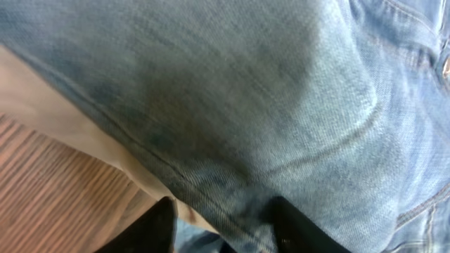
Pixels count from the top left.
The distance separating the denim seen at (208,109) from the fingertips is 0.044 metres.
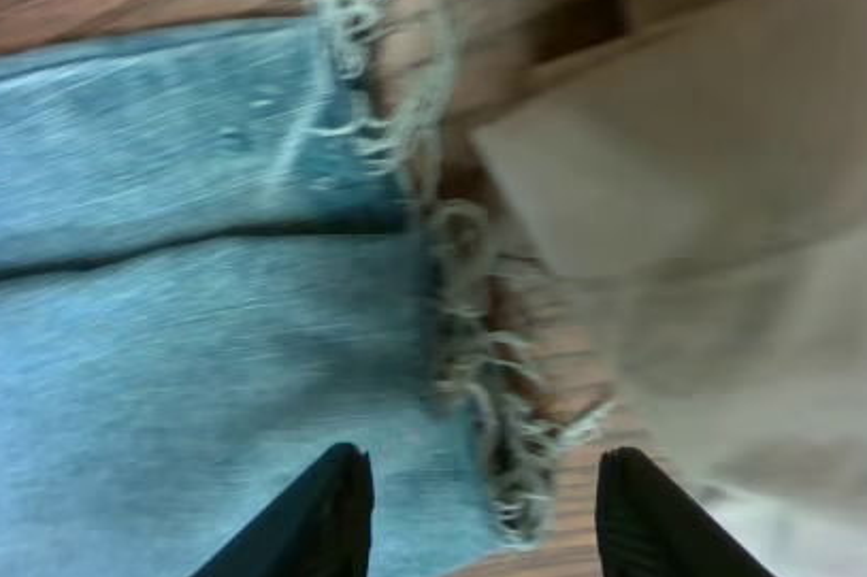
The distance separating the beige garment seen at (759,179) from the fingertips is 0.054 metres.
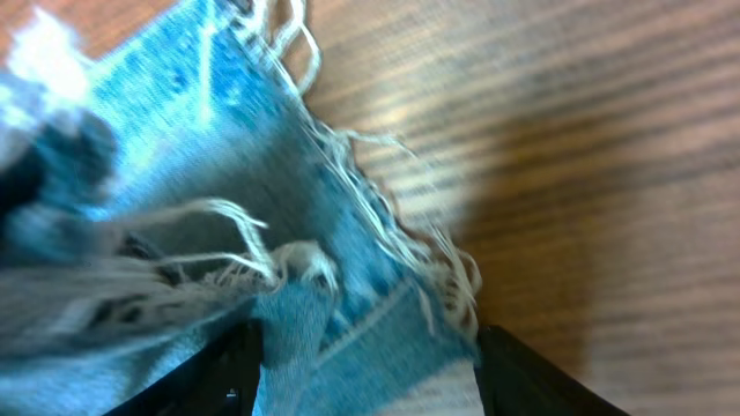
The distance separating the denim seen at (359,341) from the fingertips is 0.009 metres.
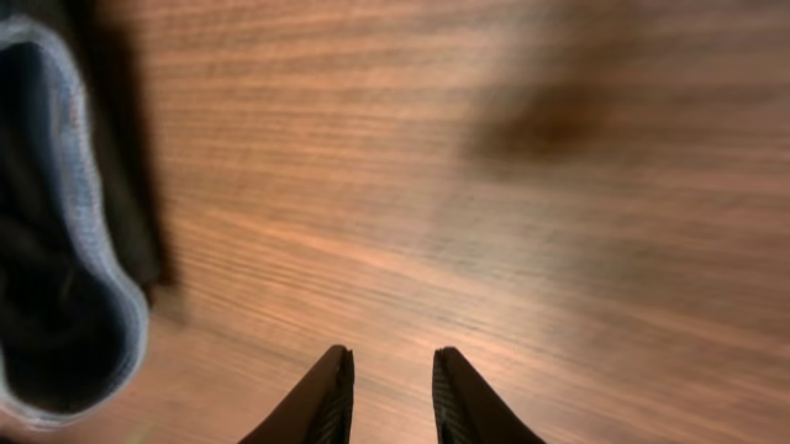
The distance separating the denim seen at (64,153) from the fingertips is 0.164 metres.
